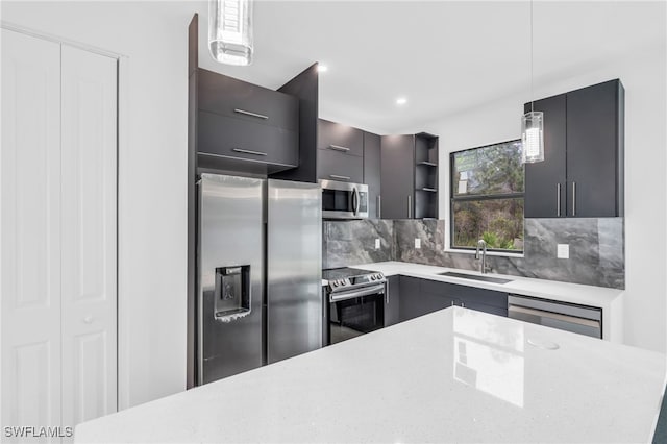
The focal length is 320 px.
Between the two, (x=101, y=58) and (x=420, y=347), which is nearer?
(x=420, y=347)

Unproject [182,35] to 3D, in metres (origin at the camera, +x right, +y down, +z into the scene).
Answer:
(-0.96, -1.19, 2.05)

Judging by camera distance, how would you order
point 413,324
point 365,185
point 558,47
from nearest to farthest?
point 413,324 < point 558,47 < point 365,185

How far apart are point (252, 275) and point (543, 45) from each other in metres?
2.50

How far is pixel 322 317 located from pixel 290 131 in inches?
60.9

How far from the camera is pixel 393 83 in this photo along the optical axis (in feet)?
9.15

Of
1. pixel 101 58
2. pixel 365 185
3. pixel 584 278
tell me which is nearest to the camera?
pixel 101 58

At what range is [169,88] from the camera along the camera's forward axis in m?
2.00

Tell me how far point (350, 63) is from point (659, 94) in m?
2.19

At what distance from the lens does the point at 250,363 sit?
2125 mm

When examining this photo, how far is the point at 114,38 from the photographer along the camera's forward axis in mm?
1803

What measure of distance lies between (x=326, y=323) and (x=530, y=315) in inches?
61.1

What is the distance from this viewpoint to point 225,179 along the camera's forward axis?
2004 millimetres

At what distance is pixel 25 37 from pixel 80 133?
49 centimetres

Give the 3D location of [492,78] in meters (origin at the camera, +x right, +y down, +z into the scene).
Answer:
(1.33, -1.19, 2.67)

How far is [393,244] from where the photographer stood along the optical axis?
4215 millimetres

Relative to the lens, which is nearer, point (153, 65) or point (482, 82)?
point (153, 65)

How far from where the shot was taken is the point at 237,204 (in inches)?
80.8

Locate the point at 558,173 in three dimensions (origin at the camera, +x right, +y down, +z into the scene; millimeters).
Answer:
(1739, -375, 2480)

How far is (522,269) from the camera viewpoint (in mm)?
2973

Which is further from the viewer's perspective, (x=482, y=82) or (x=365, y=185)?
(x=365, y=185)

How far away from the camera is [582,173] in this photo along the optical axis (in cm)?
237

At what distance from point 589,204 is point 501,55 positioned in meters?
1.25
